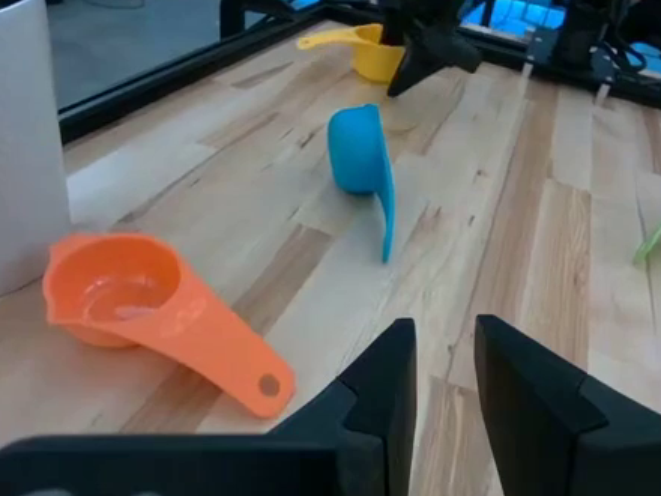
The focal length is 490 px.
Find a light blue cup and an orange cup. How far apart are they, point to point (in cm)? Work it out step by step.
Light blue cup: at (356, 136), depth ~ 34.5 cm
Orange cup: at (129, 299), depth ~ 25.7 cm
Difference across the image ~ 15.6 cm
Depth difference = 34.5 - 25.7 = 8.8 cm
Distance = sqrt(difference across the image**2 + depth difference**2) = sqrt(15.6**2 + 8.8**2) = 17.9 cm
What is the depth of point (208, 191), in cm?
35.5
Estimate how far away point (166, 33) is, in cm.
279.6
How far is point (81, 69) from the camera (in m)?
2.285
